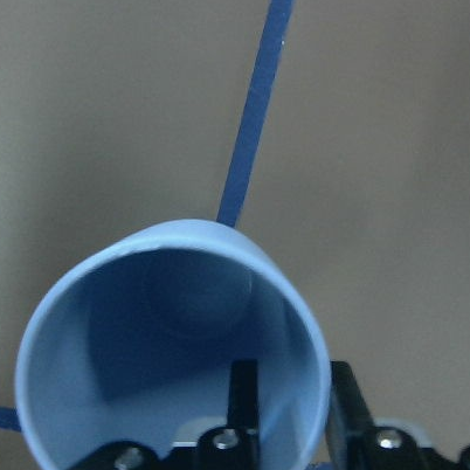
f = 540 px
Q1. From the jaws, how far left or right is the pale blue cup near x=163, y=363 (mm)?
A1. 47 millimetres to the left

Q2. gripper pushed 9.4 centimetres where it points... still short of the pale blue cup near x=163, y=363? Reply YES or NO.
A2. NO

